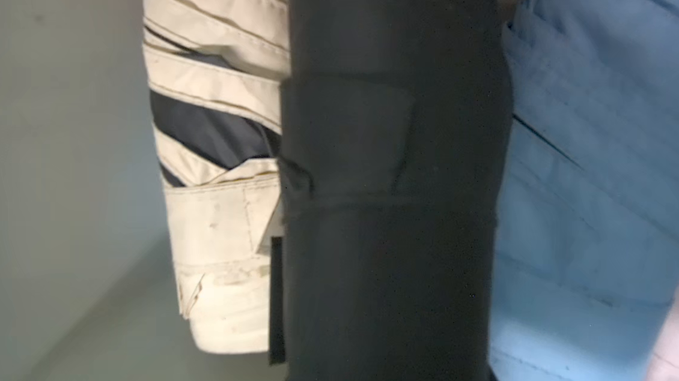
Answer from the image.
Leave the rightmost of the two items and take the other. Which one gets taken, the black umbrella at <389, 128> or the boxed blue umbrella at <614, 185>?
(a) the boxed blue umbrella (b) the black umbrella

(b)

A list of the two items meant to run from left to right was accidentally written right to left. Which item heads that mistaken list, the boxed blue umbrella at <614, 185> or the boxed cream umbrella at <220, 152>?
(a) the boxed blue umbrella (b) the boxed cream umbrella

(a)

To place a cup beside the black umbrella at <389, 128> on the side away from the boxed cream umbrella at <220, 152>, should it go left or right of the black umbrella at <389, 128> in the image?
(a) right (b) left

(a)

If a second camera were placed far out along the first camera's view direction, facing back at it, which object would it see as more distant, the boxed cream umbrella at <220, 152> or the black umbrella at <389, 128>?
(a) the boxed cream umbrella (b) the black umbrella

(b)

